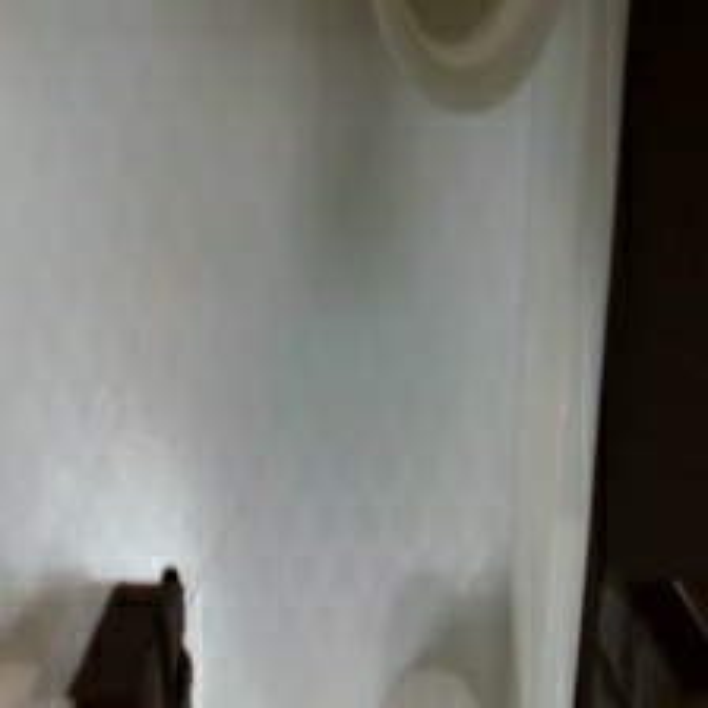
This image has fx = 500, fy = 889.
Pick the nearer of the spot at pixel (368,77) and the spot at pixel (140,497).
Looks like the spot at pixel (368,77).
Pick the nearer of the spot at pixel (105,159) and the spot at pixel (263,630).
Looks like the spot at pixel (105,159).
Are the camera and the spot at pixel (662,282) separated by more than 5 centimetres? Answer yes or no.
Yes.
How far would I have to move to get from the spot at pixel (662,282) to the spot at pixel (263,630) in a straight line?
About 11.2 centimetres, straight-line.
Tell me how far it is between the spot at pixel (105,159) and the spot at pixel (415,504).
About 8.8 centimetres.
